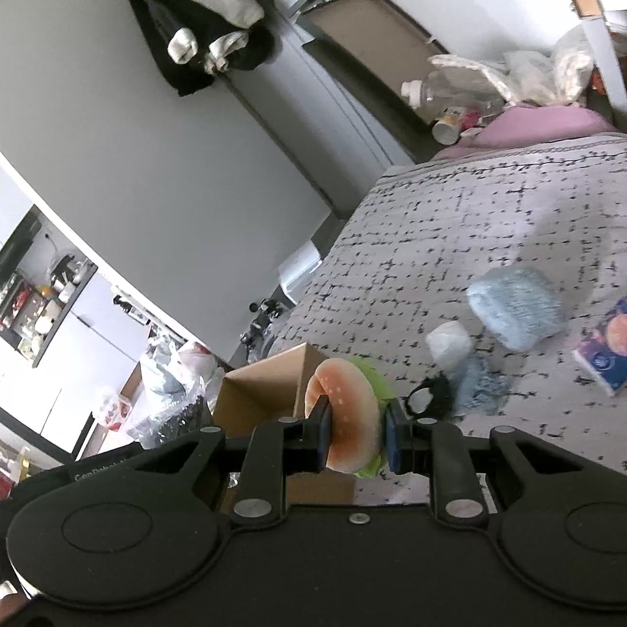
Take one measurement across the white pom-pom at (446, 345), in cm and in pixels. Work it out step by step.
Real span ≈ 4.5 cm
Endpoints: (432, 359), (465, 329)
Span in pixels = √((465 − 432)² + (359 − 329)²) = 45 px
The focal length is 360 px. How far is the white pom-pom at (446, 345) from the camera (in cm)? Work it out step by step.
Distance = focal length × real span / span in pixels = 360 × 4.5 / 45 = 36.0 cm
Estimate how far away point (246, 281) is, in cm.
147.9
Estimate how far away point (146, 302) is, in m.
1.229
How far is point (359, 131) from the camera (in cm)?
124.8
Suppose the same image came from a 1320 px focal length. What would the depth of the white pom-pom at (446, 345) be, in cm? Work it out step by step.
Distance = focal length × real span / span in pixels = 1320 × 4.5 / 45 = 132.0 cm
